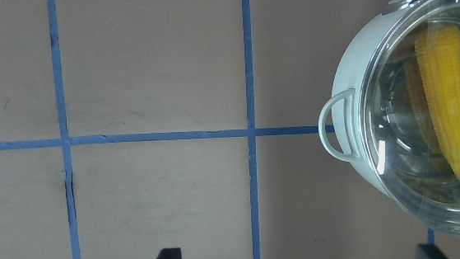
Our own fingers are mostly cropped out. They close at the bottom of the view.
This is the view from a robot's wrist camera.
<question>How far must you still advance to be level with the lid seen at (459,37), in cm?</question>
<answer>25.2</answer>
<question>How far must you still advance to be level with the corn seen at (439,45), in cm?</question>
<answer>25.0</answer>
<question>Is the lid seen at (459,37) on the gripper's right or left side?</question>
<answer>right</answer>
<question>gripper has to go right for the corn seen at (439,45)? (Y/N)</question>
<answer>Y.</answer>
<question>From the hand camera, give the lid seen at (459,37)'s vertical offset from the gripper centerline. I need it in cm.</question>
<answer>up by 11.6</answer>
<question>quick one: wrist camera frame, up or down for the fingers to point at the corn seen at (439,45)</question>
<answer>up</answer>
